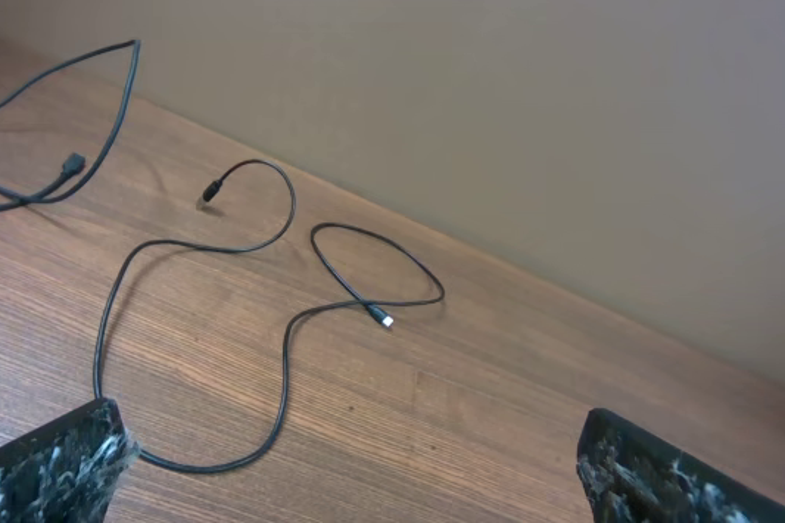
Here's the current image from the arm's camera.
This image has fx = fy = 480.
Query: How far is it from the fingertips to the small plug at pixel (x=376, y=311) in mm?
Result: 337 mm
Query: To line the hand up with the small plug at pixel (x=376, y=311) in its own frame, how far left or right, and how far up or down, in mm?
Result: right by 16 mm, down by 160 mm
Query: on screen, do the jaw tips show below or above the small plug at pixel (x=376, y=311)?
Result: below
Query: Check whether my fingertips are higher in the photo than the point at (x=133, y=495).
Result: yes
